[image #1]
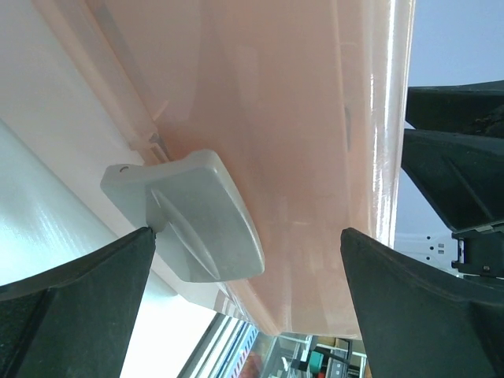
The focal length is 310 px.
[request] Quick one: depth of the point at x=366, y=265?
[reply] 0.115 m
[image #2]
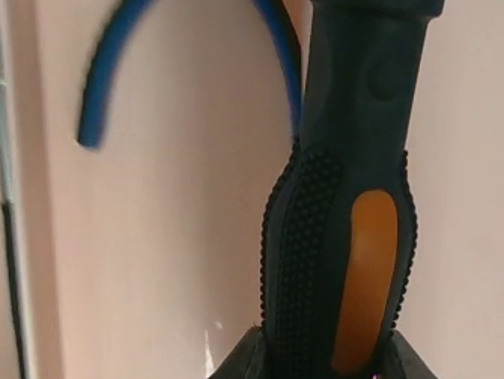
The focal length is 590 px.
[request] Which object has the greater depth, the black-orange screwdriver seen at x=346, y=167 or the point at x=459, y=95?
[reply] the point at x=459, y=95
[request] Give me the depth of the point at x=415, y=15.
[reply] 0.096 m
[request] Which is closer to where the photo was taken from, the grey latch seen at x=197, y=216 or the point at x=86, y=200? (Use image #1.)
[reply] the grey latch seen at x=197, y=216
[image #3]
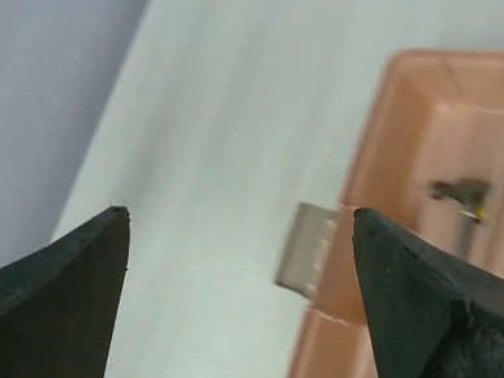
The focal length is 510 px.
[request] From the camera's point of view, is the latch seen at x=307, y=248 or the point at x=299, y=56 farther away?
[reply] the point at x=299, y=56
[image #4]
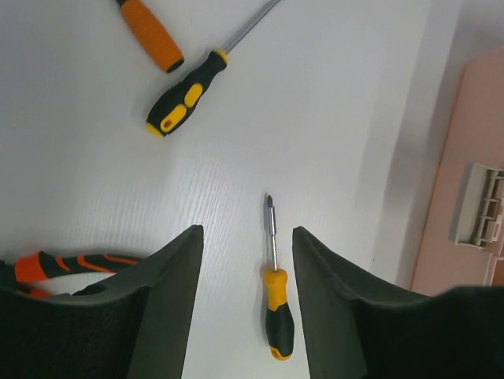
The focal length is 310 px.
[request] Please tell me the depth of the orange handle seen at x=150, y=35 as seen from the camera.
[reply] 0.265 m
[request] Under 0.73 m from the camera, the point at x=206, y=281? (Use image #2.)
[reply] yes
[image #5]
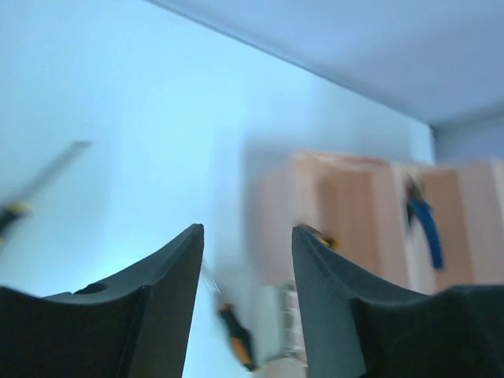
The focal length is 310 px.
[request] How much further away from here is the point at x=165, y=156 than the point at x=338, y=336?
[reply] 0.349 m
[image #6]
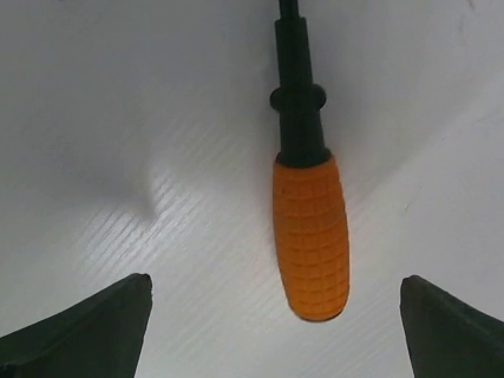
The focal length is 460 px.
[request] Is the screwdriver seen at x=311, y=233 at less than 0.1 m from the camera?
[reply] no
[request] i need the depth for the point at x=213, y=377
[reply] 0.205 m
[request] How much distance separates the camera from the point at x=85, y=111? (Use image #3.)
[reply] 0.964 m
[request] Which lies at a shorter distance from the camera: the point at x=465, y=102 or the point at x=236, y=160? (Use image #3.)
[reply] the point at x=465, y=102
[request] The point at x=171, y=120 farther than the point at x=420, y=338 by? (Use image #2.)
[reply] 0.053 m
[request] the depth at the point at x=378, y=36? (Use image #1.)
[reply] 0.091 m
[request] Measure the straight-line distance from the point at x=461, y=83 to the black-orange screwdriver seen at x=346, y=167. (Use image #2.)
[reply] 0.157 m
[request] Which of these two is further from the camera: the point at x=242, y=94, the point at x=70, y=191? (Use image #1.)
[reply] the point at x=70, y=191
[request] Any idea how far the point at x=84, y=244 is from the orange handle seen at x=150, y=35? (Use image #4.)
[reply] 0.201 m
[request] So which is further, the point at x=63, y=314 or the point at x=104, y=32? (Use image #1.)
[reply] the point at x=104, y=32
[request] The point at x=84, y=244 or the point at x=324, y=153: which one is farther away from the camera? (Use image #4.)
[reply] the point at x=324, y=153
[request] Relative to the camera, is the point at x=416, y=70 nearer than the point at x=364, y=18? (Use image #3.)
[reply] yes
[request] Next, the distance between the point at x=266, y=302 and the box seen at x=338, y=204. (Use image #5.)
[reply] 0.268 m
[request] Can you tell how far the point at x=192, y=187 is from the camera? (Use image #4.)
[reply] 0.317 m
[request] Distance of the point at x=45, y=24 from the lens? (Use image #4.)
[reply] 0.256 m
